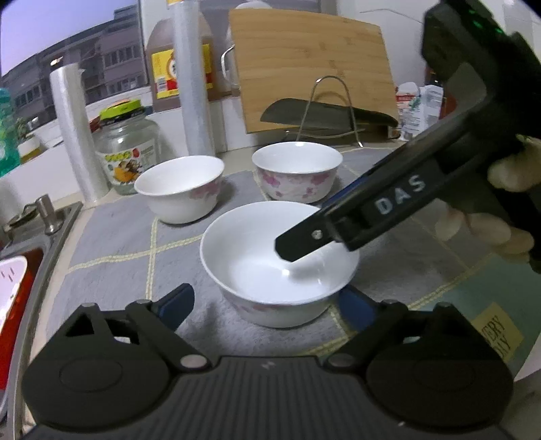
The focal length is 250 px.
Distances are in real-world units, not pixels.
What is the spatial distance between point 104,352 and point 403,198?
0.115 metres

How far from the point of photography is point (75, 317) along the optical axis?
0.067m

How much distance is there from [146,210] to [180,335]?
215 millimetres

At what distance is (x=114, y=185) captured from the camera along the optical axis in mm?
359

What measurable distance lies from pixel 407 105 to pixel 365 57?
0.158m

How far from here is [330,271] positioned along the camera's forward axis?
0.586ft

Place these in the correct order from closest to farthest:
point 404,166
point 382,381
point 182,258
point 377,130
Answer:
point 382,381
point 404,166
point 182,258
point 377,130

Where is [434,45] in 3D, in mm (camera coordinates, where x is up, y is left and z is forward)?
(110, -102, 98)

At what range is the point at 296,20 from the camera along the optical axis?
1.196 ft

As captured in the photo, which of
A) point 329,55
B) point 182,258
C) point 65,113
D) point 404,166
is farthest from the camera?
point 329,55

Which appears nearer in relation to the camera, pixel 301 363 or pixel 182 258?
pixel 301 363

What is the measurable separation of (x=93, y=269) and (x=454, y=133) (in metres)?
0.317

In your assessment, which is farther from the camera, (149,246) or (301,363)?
(149,246)

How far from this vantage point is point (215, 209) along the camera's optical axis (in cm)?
30.1

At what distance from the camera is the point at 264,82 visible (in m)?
0.385

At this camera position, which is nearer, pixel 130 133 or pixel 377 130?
pixel 130 133

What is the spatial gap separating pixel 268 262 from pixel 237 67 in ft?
1.129

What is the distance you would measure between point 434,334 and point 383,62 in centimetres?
59.0

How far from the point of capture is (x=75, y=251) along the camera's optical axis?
0.253 m

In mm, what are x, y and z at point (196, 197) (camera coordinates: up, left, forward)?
(30, 75, 257)

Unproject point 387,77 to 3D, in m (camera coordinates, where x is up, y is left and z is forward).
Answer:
(0.337, -0.272, 0.449)

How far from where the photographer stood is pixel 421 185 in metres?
0.084

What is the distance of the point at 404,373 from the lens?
0.158 feet
